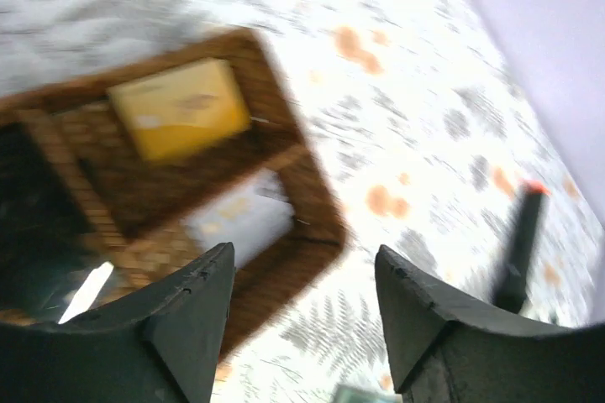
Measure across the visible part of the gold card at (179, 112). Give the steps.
Physical span ≈ 9.3 cm
Endpoints: (126, 128), (240, 94)
Apparent span = sqrt((240 - 126)^2 + (128 - 94)^2) = 119 px
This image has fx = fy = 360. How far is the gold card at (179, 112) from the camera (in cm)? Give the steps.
Distance = focal length * physical span / apparent span = 360 * 9.3 / 119 = 28.1 cm
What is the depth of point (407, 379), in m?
0.100
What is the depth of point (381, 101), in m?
0.435
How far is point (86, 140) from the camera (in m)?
0.256
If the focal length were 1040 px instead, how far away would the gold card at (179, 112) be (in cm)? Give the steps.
Distance = focal length * physical span / apparent span = 1040 * 9.3 / 119 = 81.3 cm
